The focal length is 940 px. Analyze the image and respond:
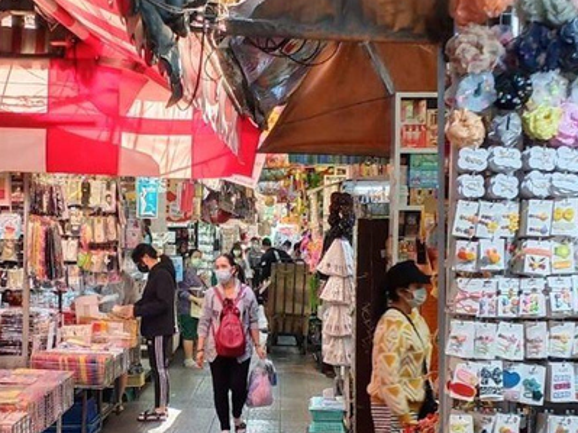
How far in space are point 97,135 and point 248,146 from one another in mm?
2248

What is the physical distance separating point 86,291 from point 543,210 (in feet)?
25.7

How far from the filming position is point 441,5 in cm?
469

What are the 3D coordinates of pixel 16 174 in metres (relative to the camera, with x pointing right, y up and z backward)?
(-2.74, 0.42, -9.21)

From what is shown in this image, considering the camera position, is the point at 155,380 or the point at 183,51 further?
the point at 155,380

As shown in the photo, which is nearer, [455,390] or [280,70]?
[455,390]

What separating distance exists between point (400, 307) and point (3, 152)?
4024 millimetres

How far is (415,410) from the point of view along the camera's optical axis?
19.8 feet

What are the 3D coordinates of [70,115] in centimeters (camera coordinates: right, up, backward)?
(-196, 91, -827)

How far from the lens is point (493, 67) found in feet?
14.7

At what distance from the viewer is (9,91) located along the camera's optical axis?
8.19 m

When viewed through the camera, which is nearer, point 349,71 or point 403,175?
point 403,175

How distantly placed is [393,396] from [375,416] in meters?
0.47

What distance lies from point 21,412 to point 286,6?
3.29m

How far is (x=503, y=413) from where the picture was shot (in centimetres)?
457

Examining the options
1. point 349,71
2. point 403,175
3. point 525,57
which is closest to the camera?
point 525,57

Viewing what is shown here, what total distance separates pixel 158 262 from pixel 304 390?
10.2ft

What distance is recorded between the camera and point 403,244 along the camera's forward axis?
24.6 feet

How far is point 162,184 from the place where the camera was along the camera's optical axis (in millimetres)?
14909

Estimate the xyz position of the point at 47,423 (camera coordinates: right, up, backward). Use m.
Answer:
(-1.76, -1.51, -6.69)

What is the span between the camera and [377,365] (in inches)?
242

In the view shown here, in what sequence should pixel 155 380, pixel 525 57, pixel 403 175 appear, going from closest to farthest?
pixel 525 57 → pixel 403 175 → pixel 155 380

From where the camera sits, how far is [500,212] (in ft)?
14.7
